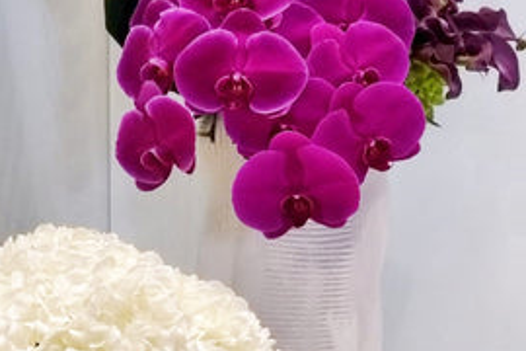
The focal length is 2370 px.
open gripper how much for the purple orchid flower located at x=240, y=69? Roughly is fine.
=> 0.1 m
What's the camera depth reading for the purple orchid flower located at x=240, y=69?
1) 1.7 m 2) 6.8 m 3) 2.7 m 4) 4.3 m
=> 1
